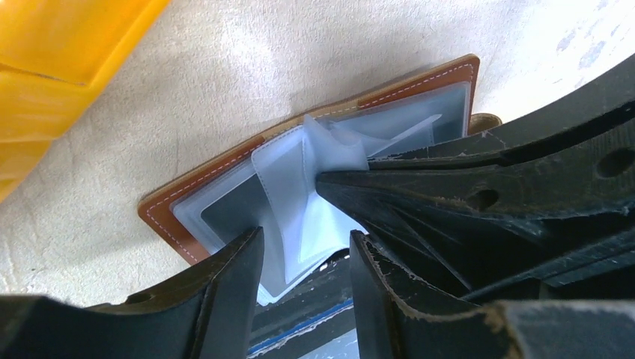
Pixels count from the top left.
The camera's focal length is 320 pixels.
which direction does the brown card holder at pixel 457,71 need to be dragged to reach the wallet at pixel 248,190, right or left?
Left.
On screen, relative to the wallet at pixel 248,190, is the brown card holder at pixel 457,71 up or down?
Up.
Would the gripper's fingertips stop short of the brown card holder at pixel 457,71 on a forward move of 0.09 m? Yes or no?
No.
